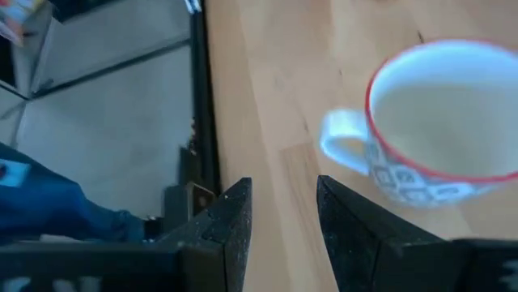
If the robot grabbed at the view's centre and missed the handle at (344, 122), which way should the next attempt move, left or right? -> Right.
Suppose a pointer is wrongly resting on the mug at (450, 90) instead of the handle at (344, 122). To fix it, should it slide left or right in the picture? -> Left.
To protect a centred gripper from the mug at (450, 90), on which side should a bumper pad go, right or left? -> Right.
